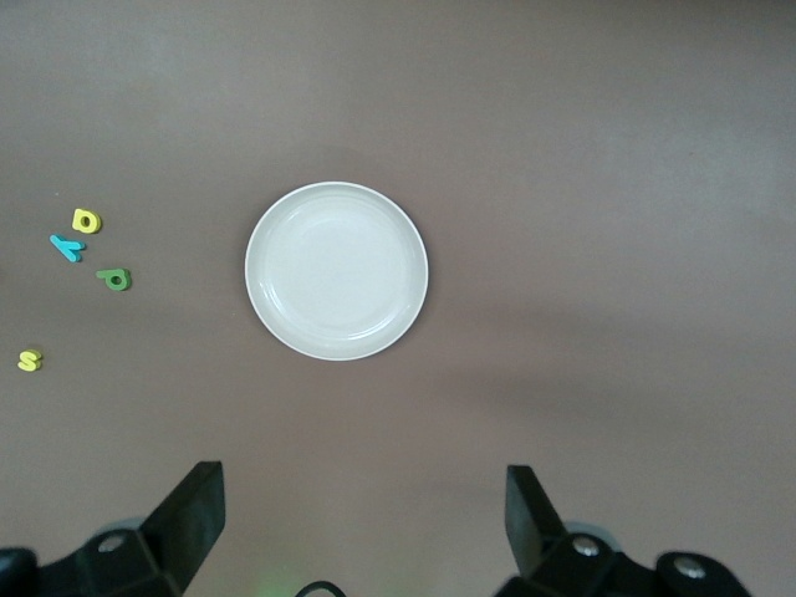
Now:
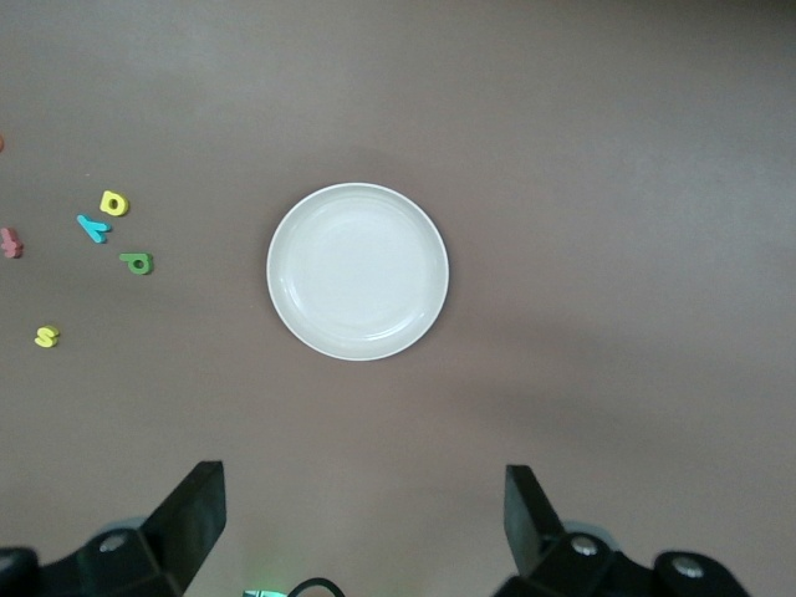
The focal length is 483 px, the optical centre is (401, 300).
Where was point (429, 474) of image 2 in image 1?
[426, 469]
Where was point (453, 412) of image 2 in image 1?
[444, 405]
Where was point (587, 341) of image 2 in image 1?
[573, 323]
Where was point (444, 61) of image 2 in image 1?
[407, 53]
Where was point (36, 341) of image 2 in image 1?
[19, 365]
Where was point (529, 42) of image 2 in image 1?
[490, 28]
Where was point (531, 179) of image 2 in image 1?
[504, 165]
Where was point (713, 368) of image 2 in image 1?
[700, 341]
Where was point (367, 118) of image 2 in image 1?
[334, 116]
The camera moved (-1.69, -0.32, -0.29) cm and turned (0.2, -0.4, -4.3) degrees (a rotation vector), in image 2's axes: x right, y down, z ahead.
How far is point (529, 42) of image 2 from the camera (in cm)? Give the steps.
Same point in image 1: (490, 28)
Lens distortion: small
With the camera's turn undone = (490, 28) rotated by (-0.2, 0.4, 4.3) degrees = (513, 37)
Disparity in x = 513 − 529 = -16 px
Pixels from centre = 513 − 401 = 112 px
Depth = (focal length × move right − pixels from centre × move ahead) ÷ disparity = (483 × (-1.69) − 112 × (-0.29)) ÷ (-16) = (-816.27 − (-32.48)) ÷ (-16) = -783.79 ÷ (-16) = 49.0 cm
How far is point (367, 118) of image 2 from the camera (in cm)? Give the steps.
Same point in image 1: (334, 116)
Lens distortion: small
With the camera's turn undone = (334, 116) rotated by (-0.2, 0.4, 4.3) degrees = (351, 114)
Disparity in x = 351 − 367 = -16 px
Pixels from centre = 351 − 401 = -50 px
Depth = (focal length × move right − pixels from centre × move ahead) ÷ disparity = (483 × (-1.69) − (-50) × (-0.29)) ÷ (-16) = (-816.27 − 14.5) ÷ (-16) = -830.77 ÷ (-16) = 51.9 cm
